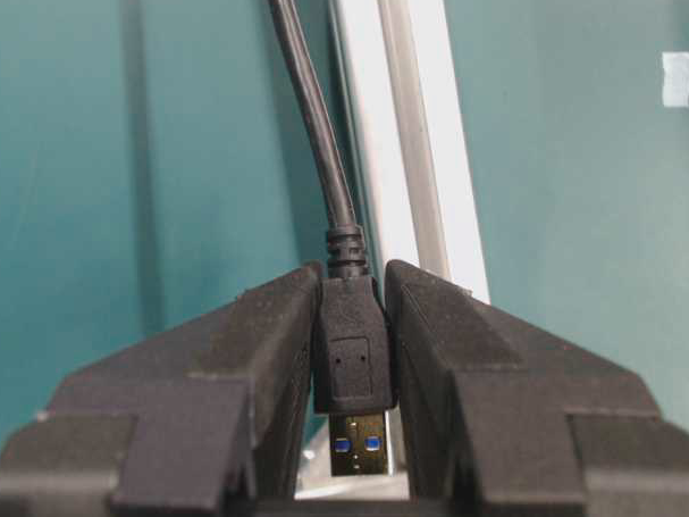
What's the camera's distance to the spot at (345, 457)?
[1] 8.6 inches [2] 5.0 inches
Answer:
[2]
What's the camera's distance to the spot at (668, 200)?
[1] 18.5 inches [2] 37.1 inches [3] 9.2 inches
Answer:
[3]
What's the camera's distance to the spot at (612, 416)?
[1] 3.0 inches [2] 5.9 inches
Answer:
[1]
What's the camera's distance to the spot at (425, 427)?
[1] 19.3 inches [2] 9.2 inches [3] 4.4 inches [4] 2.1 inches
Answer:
[3]
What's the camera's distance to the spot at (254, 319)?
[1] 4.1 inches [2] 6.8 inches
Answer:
[1]
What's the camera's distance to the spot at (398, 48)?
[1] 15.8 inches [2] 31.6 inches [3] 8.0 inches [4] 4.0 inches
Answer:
[3]
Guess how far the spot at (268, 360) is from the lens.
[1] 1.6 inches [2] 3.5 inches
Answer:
[2]
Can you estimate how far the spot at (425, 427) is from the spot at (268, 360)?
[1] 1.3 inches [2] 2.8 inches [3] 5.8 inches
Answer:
[1]
